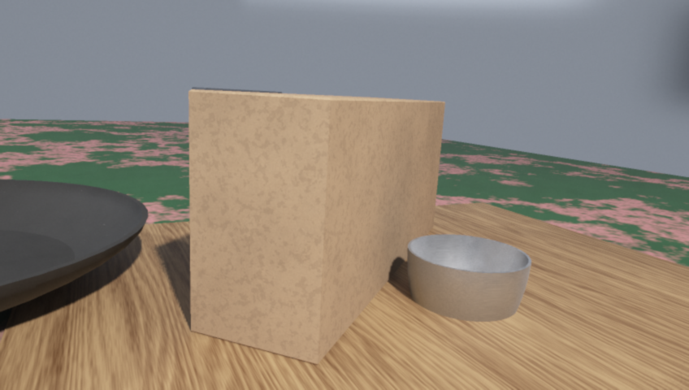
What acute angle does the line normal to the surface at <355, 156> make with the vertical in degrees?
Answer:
90 deg
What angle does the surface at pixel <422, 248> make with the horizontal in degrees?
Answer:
86 deg
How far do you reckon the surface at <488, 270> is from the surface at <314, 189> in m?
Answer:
0.151 meters
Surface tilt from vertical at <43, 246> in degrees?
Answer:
90 deg
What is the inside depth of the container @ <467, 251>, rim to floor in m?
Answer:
0.020 meters
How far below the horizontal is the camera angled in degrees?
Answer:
12 deg
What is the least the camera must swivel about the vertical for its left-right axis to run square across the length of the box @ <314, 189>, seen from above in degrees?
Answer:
21 deg
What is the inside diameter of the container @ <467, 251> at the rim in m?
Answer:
0.061 meters
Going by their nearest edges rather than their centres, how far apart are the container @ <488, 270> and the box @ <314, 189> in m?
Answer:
0.011 meters
